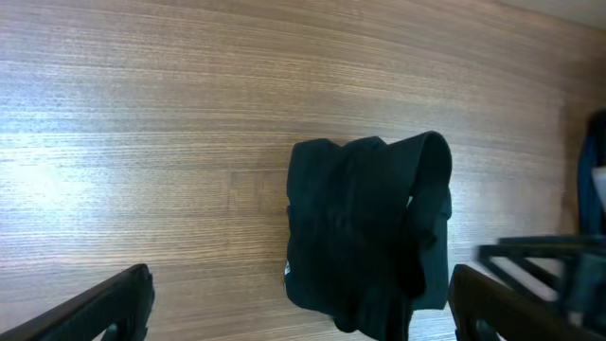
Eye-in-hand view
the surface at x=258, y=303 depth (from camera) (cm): 35.1
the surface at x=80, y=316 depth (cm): 6.6
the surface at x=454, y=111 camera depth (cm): 45.1
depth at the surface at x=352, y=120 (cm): 39.9
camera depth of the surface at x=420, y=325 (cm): 41.6
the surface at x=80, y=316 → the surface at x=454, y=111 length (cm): 48.5
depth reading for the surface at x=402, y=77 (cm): 42.5
